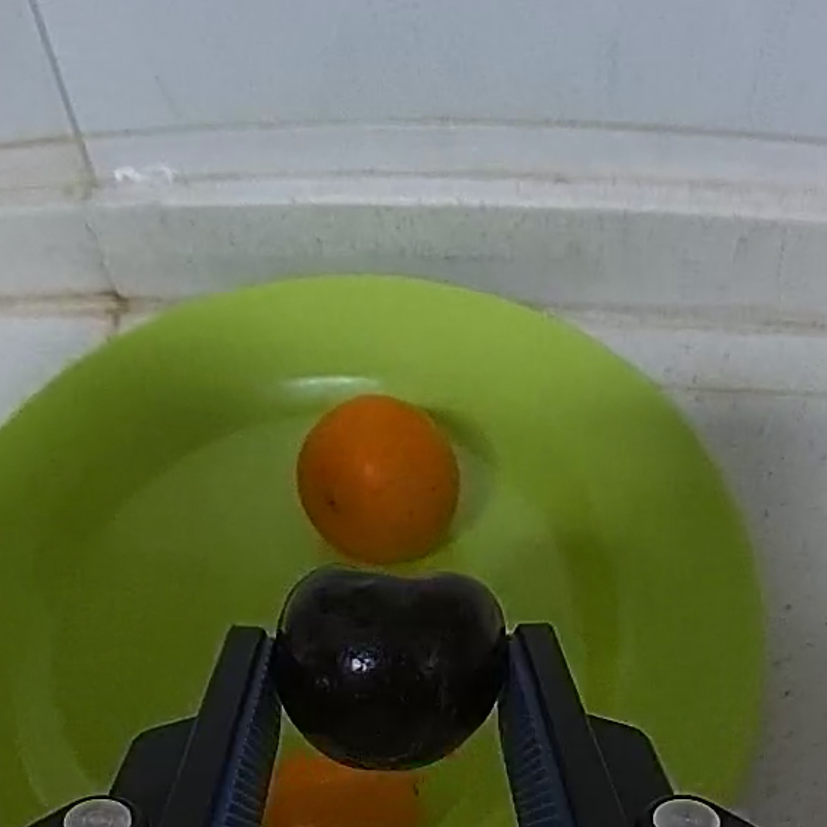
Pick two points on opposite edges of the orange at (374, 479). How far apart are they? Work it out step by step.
Physical size ≈ 3.7 cm
Endpoints: (297, 479), (458, 479)
Size in the image = 458 − 297 = 161 px
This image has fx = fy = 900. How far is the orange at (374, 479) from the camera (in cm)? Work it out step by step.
Depth = focal length × physical size / size in the image = 900 × 3.7 / 161 = 20.7 cm
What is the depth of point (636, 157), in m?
0.25
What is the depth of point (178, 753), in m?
0.09
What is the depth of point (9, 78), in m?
0.26
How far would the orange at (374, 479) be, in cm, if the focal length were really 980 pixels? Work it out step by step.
Depth = focal length × physical size / size in the image = 980 × 3.7 / 161 = 22.5 cm
